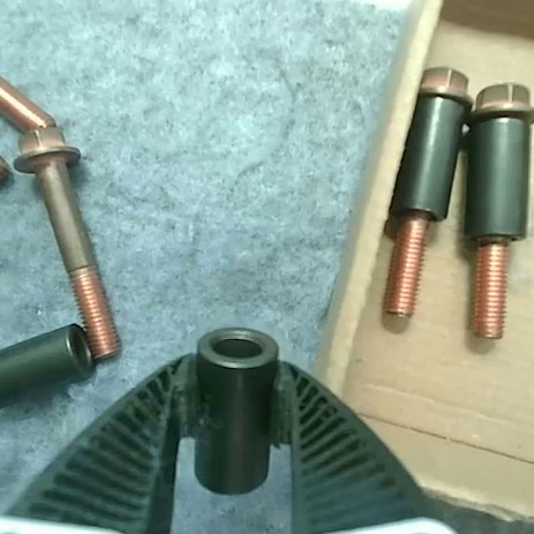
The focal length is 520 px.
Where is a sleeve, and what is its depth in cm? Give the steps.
Location: (234, 431)
Edge pixels: (226, 494), (240, 329)
Apparent span = √((240 - 226)² + (494 - 329)²) = 166 px
True span ≈ 3.8 cm
Distance from the camera = focal length × true span / apparent span = 520 × 3.8 / 166 = 11.9 cm
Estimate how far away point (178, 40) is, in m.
0.180
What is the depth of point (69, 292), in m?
0.176
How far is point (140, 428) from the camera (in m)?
0.096
